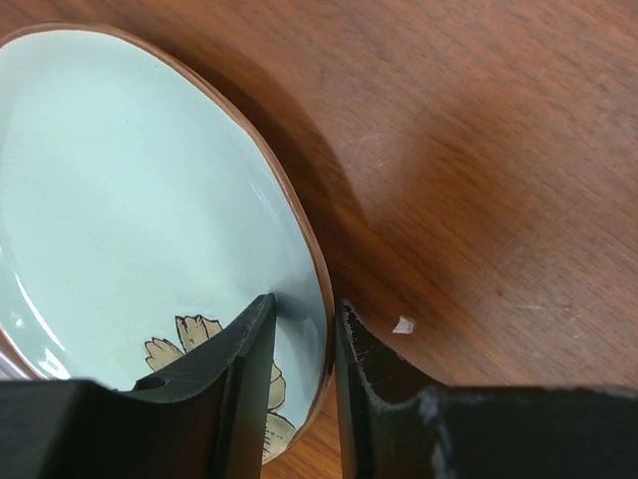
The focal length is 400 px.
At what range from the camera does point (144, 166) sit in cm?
15.7

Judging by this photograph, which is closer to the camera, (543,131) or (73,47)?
(543,131)

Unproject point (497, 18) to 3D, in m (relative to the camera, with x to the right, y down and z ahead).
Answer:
(0.048, -0.059, 0.105)

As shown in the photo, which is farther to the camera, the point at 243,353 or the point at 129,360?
the point at 129,360

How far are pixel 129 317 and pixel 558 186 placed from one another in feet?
0.62

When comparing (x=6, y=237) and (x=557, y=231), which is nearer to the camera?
(x=557, y=231)

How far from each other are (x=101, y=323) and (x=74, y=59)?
0.13 meters

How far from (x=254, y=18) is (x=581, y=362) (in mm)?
156

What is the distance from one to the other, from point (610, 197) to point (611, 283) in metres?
0.03

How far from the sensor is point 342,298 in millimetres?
141

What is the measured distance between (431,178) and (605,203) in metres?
0.05

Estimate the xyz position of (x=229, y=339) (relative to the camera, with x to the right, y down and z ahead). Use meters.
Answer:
(-0.023, 0.025, 0.101)

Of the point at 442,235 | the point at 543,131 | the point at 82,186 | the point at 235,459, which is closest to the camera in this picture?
the point at 235,459

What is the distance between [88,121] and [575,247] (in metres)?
0.18

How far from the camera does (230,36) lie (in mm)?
135

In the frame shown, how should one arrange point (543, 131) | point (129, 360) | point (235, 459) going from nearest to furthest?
point (235, 459)
point (543, 131)
point (129, 360)

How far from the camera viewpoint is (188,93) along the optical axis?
0.439 feet

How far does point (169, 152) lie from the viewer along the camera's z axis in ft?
0.49

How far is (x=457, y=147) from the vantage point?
11.9cm

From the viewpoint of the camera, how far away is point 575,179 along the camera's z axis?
0.11 m

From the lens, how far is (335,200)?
0.14 m

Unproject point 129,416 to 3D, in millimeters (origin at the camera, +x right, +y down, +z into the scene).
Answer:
(-20, 19, 42)

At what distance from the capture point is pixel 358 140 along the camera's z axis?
13.0cm
